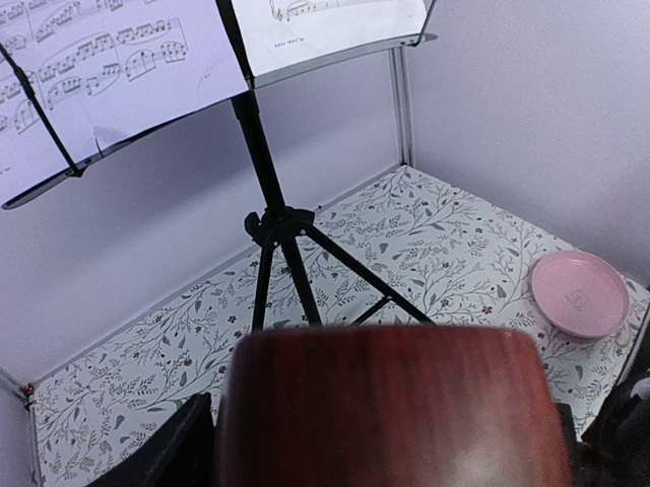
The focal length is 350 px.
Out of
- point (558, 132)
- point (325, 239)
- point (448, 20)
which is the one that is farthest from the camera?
point (448, 20)

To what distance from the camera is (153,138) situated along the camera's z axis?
0.56 m

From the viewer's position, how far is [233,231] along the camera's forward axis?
0.75m

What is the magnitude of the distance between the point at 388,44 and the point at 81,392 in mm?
770

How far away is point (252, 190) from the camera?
0.73 m

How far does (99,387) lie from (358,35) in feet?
2.34

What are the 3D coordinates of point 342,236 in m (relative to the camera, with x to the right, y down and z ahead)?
(0.044, -0.005, 0.747)

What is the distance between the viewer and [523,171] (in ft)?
2.20

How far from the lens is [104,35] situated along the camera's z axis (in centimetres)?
15.3

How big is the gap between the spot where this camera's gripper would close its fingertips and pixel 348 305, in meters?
0.52

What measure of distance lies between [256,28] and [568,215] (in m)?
0.71

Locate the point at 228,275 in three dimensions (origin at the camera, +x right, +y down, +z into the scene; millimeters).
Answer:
(-201, 78, 719)

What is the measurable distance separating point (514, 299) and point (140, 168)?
27.84 inches

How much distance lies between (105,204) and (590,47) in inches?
35.86

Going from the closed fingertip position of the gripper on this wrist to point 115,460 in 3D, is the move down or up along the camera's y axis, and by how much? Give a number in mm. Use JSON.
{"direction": "down", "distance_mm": 314}

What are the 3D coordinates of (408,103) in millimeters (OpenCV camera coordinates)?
(230, -359, 854)

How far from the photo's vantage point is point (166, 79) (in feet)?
0.59

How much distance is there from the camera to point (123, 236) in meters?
0.60

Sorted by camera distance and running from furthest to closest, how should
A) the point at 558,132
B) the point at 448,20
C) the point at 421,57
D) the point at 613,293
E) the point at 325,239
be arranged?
the point at 421,57 → the point at 448,20 → the point at 558,132 → the point at 613,293 → the point at 325,239

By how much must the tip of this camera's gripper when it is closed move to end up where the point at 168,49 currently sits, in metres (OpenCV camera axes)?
(-0.095, -0.168, 0.082)

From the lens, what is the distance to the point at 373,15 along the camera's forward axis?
0.874 ft

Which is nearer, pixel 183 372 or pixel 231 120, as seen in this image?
pixel 183 372

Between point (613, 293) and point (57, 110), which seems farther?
point (613, 293)

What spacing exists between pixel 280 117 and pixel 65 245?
0.50m

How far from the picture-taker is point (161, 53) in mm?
175

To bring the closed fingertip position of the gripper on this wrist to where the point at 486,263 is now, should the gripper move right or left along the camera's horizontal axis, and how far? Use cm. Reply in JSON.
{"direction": "right", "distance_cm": 31.4}

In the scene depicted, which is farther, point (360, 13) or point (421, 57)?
point (421, 57)
